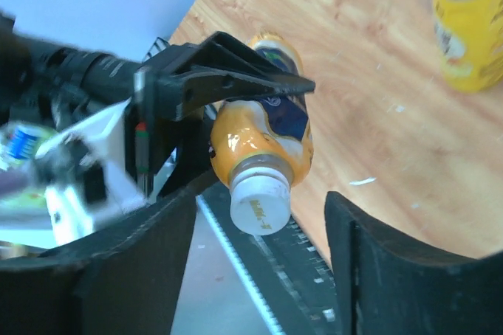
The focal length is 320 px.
In the OpenGL convention, where the camera looks down the negative z axis, which object has the more negative z value, the white cap at (x=260, y=185) or the yellow bottle at (x=476, y=4)?
The yellow bottle.

After a pan to centre the yellow bottle at (x=476, y=4) that stops halfway, on which side of centre does the yellow bottle at (x=476, y=4) remain, right or left?
Right.

Which direction word would mislead someone about where the white cap at (x=260, y=185) is relative to the yellow bottle at (x=476, y=4), left or right?
Right.

Suppose one were moved onto the camera's line of sight to the other, both keeping their distances. Which of the yellow bottle at (x=476, y=4) or the white cap at (x=260, y=185) would be blocked?
The yellow bottle.

If the photo is trimmed a little at a time from the bottom, which of the yellow bottle at (x=476, y=4) or the white cap at (x=260, y=185) gets cut off first?
The white cap.

If a banner gradually covered the image from the top down, which of the yellow bottle at (x=476, y=4) or the white cap at (x=260, y=185) would be hidden first?
The yellow bottle.

